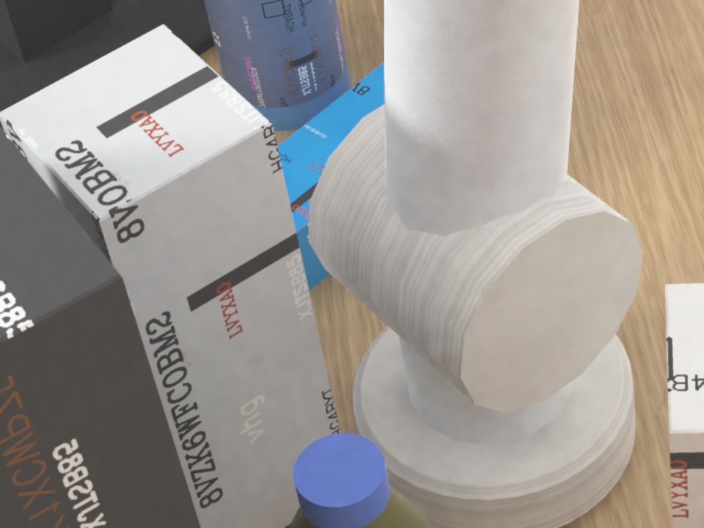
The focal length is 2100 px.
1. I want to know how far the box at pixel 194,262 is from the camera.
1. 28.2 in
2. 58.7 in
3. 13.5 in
1
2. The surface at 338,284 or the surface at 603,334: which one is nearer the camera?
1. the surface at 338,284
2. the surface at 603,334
2
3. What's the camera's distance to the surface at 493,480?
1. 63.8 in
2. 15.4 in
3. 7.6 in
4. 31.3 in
4
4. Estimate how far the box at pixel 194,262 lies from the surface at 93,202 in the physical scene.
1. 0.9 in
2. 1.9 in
2
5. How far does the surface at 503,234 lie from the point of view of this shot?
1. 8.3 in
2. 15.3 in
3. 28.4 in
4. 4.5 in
3
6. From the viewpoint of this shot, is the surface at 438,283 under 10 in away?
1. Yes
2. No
2
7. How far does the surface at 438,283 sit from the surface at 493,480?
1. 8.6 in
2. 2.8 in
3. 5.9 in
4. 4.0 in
4
